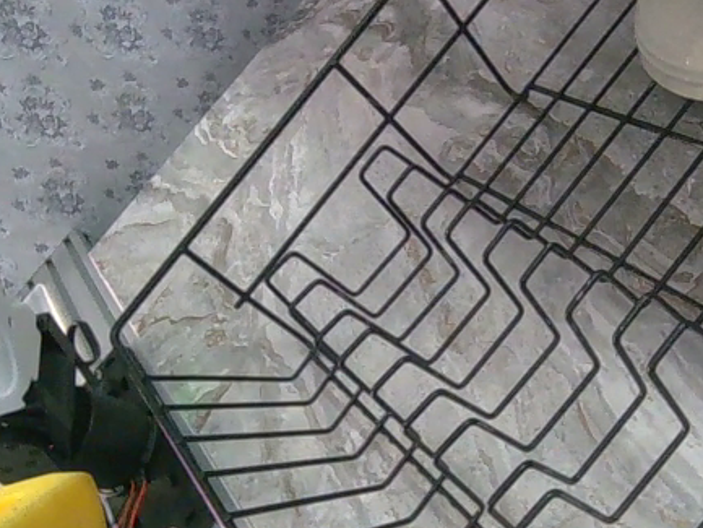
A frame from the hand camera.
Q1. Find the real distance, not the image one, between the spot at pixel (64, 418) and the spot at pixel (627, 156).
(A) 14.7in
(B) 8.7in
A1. A

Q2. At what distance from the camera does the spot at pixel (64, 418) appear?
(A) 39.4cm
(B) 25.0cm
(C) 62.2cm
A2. A

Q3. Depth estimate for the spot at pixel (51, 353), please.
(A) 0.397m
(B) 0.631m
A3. A

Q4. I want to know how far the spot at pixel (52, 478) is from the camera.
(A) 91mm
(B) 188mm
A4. A

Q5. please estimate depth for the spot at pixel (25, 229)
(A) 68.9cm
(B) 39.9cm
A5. A

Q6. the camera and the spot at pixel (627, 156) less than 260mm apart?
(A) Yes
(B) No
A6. B

